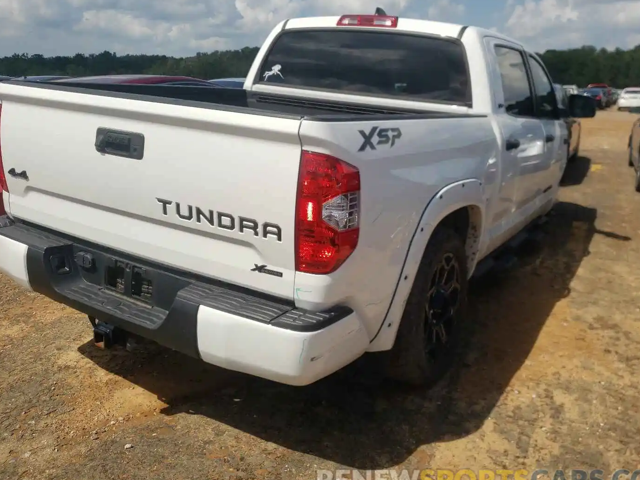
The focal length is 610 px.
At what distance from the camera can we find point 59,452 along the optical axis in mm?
2847

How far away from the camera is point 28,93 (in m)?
2.99

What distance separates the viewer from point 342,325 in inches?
97.1

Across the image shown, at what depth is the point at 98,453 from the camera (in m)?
2.84

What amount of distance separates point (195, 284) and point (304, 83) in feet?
7.72

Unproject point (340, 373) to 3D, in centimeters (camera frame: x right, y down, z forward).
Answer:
(12, 79, 357)

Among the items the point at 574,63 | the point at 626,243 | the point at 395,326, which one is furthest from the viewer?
the point at 574,63

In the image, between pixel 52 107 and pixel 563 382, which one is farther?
pixel 563 382

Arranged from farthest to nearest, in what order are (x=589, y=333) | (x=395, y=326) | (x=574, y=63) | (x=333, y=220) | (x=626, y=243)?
(x=574, y=63) > (x=626, y=243) > (x=589, y=333) > (x=395, y=326) > (x=333, y=220)

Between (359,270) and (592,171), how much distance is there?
9.77 meters

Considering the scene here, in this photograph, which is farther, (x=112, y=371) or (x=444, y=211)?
(x=112, y=371)

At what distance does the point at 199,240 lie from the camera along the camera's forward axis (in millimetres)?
2598

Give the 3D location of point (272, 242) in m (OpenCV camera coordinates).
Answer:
(-0.19, 0.01, 2.38)

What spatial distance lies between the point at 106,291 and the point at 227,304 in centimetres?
80

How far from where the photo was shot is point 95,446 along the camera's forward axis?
2.89 metres

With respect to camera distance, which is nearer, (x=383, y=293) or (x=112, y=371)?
(x=383, y=293)

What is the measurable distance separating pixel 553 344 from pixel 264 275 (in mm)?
2409

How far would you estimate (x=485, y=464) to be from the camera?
2800 mm

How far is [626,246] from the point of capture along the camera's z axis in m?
6.19

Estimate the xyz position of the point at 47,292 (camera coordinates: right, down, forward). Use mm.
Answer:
(-1350, 258, 3027)

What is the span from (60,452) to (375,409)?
1550 millimetres

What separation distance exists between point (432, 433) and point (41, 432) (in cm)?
192

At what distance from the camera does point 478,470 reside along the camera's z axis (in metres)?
2.76
